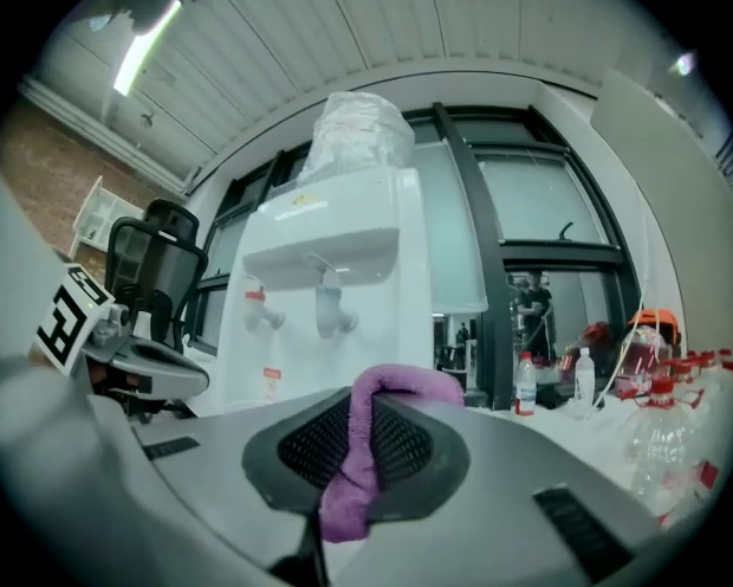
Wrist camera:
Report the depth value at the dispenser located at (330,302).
16.5 cm
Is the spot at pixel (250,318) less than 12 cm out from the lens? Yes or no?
No
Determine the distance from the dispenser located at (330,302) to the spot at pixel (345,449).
11.8 cm
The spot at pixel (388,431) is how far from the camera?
7.7 cm
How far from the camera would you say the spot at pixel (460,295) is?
76.4 cm
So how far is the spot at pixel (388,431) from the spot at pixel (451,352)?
57.6 cm
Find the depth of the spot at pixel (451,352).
56.4 cm
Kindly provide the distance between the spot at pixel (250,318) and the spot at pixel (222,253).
190.7 cm
